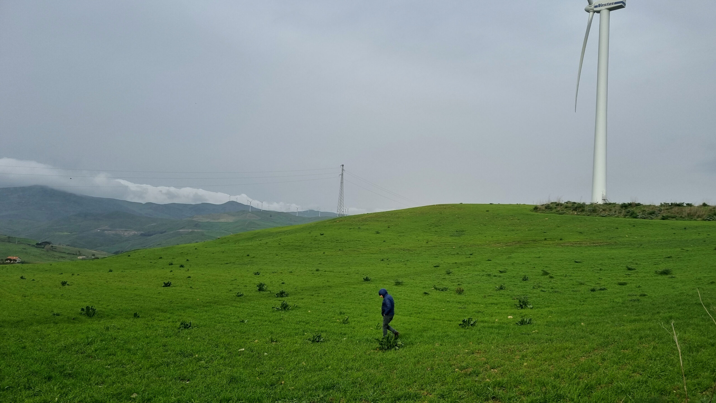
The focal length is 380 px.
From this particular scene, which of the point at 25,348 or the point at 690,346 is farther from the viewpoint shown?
the point at 25,348

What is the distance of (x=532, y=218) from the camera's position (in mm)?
68938

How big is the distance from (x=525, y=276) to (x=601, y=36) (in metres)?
61.7

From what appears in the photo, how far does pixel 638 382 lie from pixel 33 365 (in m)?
20.8

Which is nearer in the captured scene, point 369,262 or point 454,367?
point 454,367

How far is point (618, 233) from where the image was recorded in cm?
5194

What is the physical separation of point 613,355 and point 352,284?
2172 cm

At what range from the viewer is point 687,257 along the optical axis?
33.7 metres

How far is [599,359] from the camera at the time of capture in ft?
42.2

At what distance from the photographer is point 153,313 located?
901 inches

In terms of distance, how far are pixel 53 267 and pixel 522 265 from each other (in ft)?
194

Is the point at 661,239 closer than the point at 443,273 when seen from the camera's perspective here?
No

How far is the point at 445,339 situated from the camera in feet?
56.7

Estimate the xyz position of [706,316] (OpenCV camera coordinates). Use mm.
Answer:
(15176, 4989, 16594)

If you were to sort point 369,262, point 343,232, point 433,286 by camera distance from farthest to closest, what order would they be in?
point 343,232 > point 369,262 > point 433,286

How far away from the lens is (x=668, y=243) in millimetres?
43094

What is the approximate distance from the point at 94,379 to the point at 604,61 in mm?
83306

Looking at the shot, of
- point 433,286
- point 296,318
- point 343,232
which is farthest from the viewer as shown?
point 343,232

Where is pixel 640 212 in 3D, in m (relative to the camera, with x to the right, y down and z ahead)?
(50.04, 1.96, 67.44)

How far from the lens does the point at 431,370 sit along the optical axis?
13625 millimetres

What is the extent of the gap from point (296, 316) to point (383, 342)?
739 centimetres

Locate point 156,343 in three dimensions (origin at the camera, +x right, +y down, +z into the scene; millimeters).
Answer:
(-9147, 6447, 17266)

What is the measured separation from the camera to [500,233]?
59281mm
